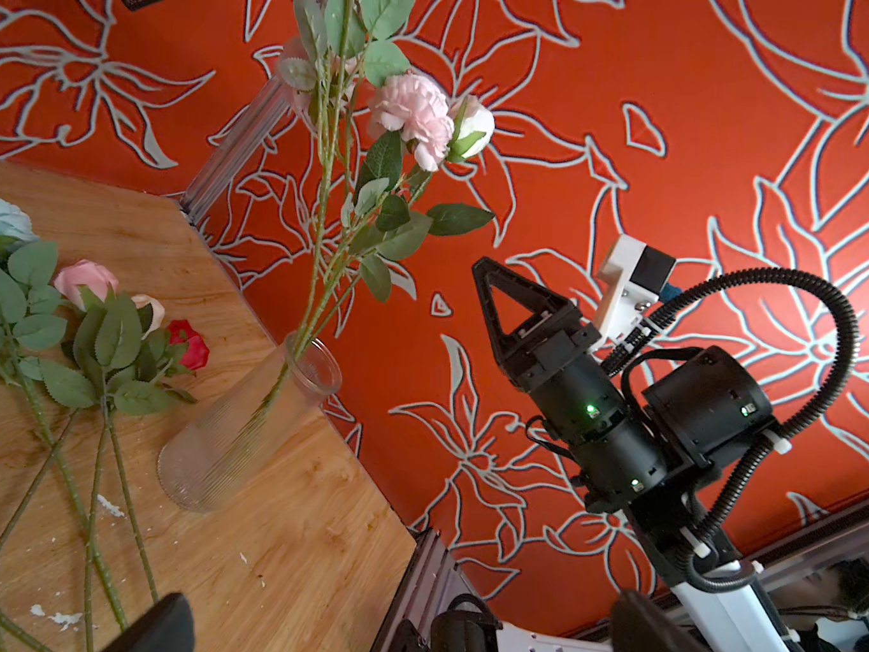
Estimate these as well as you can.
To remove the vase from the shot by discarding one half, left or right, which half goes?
Left.
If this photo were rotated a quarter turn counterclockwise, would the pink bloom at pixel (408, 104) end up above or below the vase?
Above.
